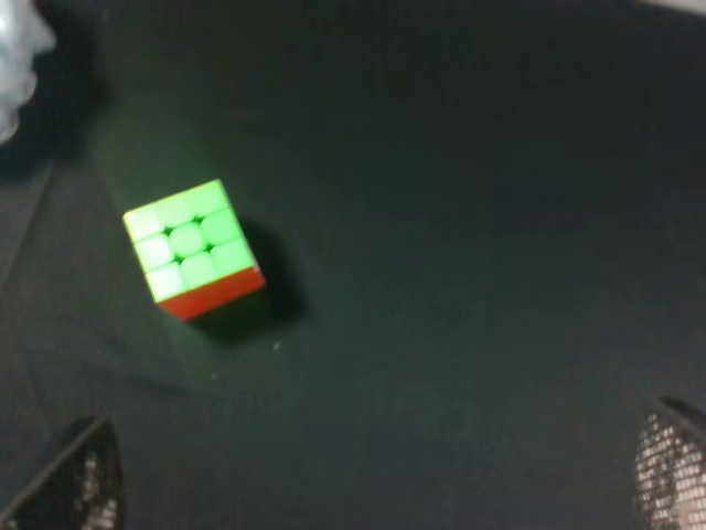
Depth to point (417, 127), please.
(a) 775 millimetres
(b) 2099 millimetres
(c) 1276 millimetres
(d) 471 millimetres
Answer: (d) 471 millimetres
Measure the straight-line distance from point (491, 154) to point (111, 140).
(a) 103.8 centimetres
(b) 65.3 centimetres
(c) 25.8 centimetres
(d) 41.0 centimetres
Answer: (c) 25.8 centimetres
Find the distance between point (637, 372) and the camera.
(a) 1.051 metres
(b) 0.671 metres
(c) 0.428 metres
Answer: (c) 0.428 metres
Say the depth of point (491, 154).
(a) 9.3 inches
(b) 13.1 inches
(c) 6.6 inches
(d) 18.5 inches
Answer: (d) 18.5 inches
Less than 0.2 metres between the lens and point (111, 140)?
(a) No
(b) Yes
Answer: (a) No
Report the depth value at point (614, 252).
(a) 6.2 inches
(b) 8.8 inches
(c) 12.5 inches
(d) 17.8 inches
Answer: (d) 17.8 inches
